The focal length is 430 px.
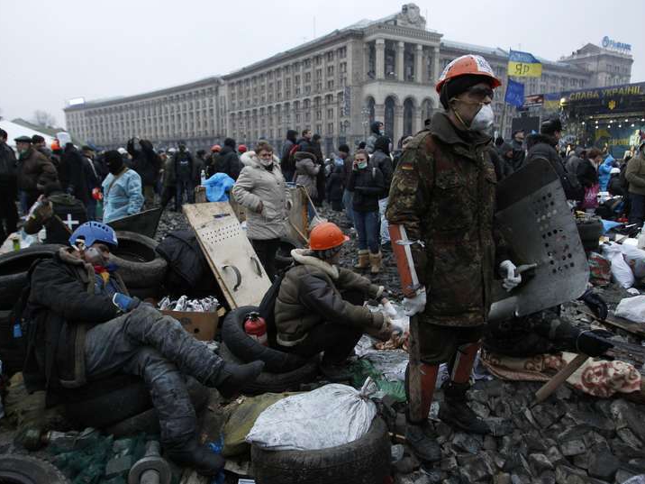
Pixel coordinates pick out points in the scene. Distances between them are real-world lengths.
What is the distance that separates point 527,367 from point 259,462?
233 cm

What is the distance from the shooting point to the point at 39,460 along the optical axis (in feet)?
7.85

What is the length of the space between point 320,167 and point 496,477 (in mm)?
9027

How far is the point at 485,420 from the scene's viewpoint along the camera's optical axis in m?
3.15

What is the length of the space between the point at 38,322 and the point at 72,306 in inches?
10.9

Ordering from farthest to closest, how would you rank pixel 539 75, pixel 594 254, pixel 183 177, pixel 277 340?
pixel 539 75 → pixel 183 177 → pixel 594 254 → pixel 277 340

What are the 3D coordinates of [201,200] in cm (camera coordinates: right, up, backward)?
(-292, 100, -1039)

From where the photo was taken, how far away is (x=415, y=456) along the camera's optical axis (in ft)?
9.10

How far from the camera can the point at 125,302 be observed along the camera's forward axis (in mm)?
3065

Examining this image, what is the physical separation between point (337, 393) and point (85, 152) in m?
11.7

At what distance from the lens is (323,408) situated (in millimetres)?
2520

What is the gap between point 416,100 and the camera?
68891 mm

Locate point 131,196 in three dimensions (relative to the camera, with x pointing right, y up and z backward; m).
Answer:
(-2.72, 0.64, -6.09)

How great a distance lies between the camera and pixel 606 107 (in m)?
26.9

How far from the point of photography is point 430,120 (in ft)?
9.15

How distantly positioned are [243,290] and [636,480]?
3590 mm

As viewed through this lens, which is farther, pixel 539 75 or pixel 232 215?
pixel 539 75

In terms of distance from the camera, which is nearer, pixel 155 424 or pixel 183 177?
pixel 155 424

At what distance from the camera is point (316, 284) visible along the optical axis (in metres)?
3.20

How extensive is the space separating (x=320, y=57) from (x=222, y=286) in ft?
244

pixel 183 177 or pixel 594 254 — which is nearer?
pixel 594 254

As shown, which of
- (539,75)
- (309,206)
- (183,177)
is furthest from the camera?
(539,75)

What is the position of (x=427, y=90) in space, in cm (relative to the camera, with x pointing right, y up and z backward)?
(1682, 2430, -7000)
